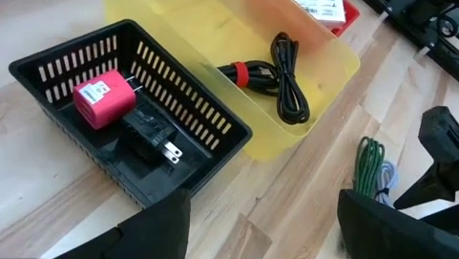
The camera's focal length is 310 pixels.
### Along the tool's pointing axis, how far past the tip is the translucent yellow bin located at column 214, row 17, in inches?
Around 13.8 inches forward.

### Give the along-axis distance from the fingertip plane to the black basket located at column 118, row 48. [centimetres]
Close to 20.1 centimetres.

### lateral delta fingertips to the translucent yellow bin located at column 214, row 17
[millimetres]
44 millimetres left or so.

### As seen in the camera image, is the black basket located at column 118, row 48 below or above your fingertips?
The black basket located at column 118, row 48 appears above the fingertips in the camera image.

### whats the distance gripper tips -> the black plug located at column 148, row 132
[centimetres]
About 17.2 centimetres from the black plug located at column 148, row 132.

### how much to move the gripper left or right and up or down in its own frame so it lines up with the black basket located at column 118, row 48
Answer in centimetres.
To line the gripper up with the black basket located at column 118, row 48 in its own frame, it should move 12.1 centimetres left and 4.7 centimetres up.

